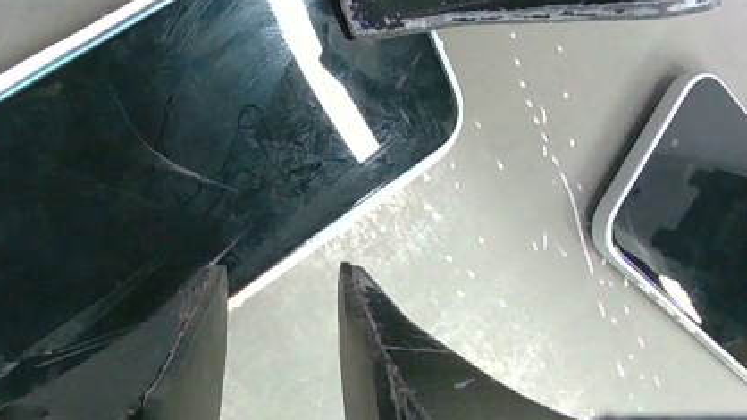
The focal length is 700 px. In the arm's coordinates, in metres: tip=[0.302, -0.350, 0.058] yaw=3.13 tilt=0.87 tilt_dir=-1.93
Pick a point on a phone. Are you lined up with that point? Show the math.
Phone: pixel (708, 220)
Going straight down, the gripper lands at: (236, 262)
Gap right in the picture ≈ 0.174 m
Gap up in the picture ≈ 0.003 m
Picture right, in the arm's axes = (cos(yaw), sin(yaw)) = (cos(3.13), sin(3.13)) = (-1.000, 0.012)
Picture up, in the arm's axes = (-sin(yaw), cos(yaw)) = (-0.012, -1.000)
Move = gap right × picture right + gap up × picture up = 0.174 × (-1.000, 0.012) + 0.003 × (-0.012, -1.000) = (-0.174, -0.001) m
New position = tip + move = (0.302, -0.350) + (-0.174, -0.001) = (0.128, -0.351) m
Length of the move = √((-0.174)² + (-0.001)²) = 0.174 m
Lined up (within 0.02 m)? 0.174 ≥ 0.02, so no
